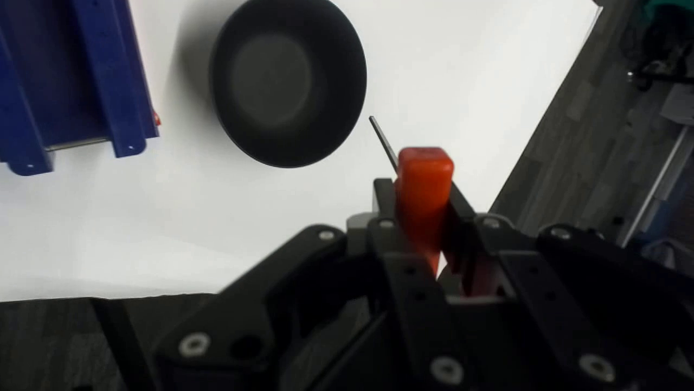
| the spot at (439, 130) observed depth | 58 centimetres |
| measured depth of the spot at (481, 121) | 62 centimetres |
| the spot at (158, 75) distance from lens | 38 centimetres |
